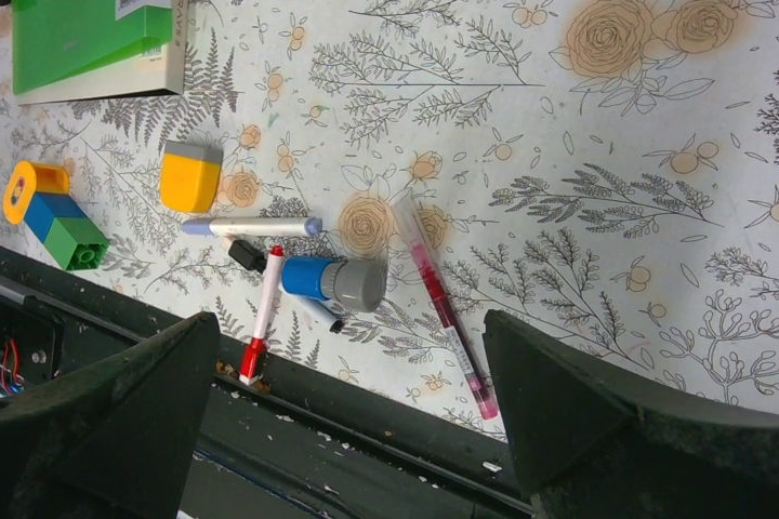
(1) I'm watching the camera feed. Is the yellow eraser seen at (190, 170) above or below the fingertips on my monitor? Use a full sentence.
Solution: The yellow eraser seen at (190, 170) appears above the fingertips in the photo.
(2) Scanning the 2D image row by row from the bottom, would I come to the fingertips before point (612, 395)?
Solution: No.
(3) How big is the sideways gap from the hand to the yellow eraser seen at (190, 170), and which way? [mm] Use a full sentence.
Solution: Laterally, the yellow eraser seen at (190, 170) lies away from the gripper tips by 121 millimetres to the left.
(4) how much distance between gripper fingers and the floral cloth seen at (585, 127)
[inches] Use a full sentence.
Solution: The distance separating the floral cloth seen at (585, 127) from the fingertips is 7.4 inches.
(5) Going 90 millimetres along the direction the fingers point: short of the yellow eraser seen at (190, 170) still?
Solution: Yes
